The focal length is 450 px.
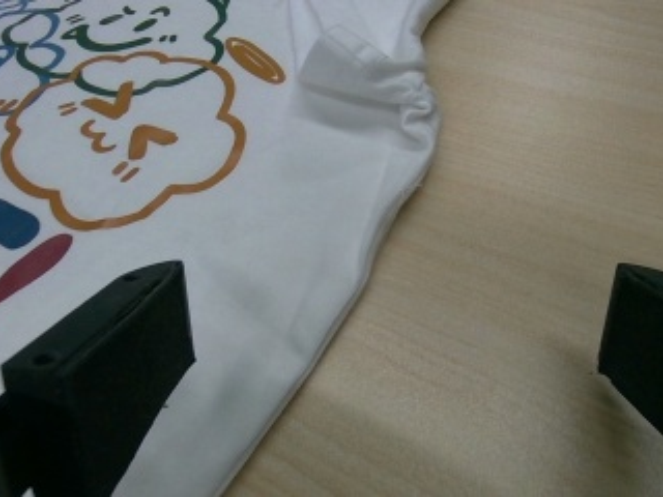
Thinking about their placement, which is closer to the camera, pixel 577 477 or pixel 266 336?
pixel 577 477

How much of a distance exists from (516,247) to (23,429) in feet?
0.38

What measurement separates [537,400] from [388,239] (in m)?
0.06

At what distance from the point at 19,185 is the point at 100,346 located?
132mm

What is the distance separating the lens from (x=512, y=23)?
18.7cm

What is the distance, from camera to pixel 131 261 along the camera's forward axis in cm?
13.7

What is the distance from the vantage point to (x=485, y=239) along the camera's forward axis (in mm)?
127

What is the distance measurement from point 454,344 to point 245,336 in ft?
0.17

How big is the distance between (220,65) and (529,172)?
0.434ft

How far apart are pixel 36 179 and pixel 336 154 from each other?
4.24 inches

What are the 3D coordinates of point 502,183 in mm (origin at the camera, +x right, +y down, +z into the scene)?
(53, -20, 138)

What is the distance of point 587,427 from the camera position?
96 millimetres

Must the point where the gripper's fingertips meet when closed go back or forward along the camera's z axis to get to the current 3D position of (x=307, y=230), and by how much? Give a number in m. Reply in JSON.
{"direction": "forward", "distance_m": 0.023}

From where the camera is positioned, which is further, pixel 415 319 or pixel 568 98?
pixel 568 98

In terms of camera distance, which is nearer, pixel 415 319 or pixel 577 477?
pixel 577 477

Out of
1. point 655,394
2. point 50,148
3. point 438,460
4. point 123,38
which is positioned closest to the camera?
point 655,394

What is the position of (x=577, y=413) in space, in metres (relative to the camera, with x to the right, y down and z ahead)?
(0.055, 0.037, 0.098)

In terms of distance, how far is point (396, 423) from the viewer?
0.10 metres

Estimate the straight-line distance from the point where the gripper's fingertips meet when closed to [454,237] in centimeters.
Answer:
2.9

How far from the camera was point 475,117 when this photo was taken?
15.6 cm

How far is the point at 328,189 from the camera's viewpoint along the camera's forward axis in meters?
0.14

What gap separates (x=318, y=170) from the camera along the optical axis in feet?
0.49

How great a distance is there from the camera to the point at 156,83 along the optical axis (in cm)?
18.9

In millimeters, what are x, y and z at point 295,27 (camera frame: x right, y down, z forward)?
(-16, -96, 196)

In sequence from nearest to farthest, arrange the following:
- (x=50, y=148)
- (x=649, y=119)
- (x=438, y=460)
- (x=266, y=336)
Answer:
(x=438, y=460), (x=266, y=336), (x=649, y=119), (x=50, y=148)

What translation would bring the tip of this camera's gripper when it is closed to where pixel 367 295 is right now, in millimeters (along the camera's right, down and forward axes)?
(-4, 6, 9)

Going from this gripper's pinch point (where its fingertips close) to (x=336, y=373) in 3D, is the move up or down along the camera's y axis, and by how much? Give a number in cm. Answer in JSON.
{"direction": "down", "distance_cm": 2.4}
